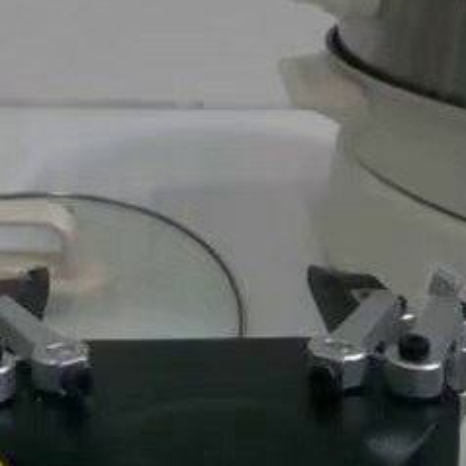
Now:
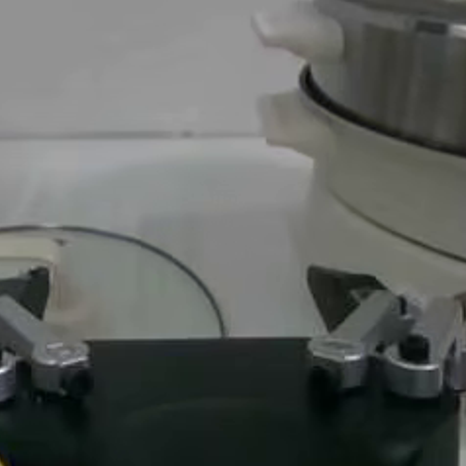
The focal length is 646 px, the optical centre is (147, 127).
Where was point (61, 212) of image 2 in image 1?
[70, 180]
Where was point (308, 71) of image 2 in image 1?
[336, 32]
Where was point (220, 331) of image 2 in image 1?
[237, 308]
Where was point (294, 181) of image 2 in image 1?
[316, 150]
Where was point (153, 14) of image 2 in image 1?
out of view
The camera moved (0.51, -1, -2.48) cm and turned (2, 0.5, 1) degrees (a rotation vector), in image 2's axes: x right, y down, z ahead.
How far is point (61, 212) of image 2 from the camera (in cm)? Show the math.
Same point in image 1: (70, 180)
Lens distortion: small
Corrected for the turn = (70, 180) rotated by (-2, -0.5, -1) degrees = (65, 204)
Parallax in y = 204 - 212 = -8 px, too small to triangulate
Estimated depth ≈ 58.3 cm
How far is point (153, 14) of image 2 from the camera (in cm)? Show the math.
Same point in image 1: out of view, so can't triangulate
Estimated depth ≈ 70.8 cm
